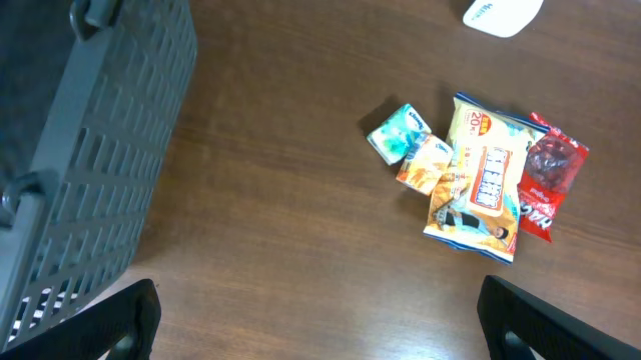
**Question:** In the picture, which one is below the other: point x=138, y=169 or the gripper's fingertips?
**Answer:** the gripper's fingertips

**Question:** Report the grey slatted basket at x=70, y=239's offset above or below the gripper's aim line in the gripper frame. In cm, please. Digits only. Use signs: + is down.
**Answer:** 6.3

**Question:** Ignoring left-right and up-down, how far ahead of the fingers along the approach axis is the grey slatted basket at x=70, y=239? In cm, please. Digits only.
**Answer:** 11.2

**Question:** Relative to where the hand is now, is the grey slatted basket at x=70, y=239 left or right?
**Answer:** left

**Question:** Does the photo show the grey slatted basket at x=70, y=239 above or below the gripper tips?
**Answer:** above

